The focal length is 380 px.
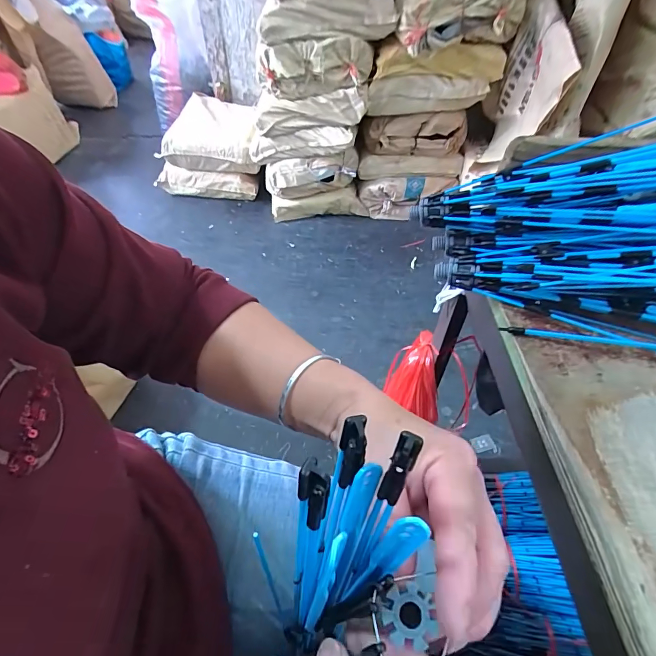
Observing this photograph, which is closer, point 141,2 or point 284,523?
point 284,523

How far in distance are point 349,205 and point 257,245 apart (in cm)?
49.0

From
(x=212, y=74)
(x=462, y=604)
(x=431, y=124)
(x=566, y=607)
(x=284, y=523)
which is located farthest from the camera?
(x=212, y=74)

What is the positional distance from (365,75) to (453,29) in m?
0.348

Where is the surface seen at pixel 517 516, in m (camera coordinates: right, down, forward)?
(0.384, 0.382, 0.781)

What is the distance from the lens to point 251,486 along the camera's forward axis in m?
0.351

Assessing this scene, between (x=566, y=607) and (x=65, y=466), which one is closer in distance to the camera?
(x=65, y=466)

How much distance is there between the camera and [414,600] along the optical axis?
147 millimetres

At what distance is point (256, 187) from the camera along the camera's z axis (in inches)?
79.36

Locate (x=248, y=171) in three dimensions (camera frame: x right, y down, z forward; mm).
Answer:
(-401, -791, 1935)

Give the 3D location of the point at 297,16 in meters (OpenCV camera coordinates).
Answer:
(-0.112, -1.145, 1.413)

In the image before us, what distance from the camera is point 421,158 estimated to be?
67.94 inches

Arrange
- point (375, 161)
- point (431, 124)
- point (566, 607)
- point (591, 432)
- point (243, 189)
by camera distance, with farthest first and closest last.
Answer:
point (243, 189), point (375, 161), point (431, 124), point (566, 607), point (591, 432)

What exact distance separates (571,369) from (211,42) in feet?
8.884

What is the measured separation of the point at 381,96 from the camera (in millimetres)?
1505

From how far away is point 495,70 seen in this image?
4.601 ft

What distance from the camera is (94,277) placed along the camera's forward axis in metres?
0.214

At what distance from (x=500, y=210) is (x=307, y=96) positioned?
5.037 feet

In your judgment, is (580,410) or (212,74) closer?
(580,410)

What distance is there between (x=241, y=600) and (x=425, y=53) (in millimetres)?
1604

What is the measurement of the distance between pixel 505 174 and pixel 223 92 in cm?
249.4

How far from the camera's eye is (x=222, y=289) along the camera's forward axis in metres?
0.293

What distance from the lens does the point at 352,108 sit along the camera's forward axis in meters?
1.513
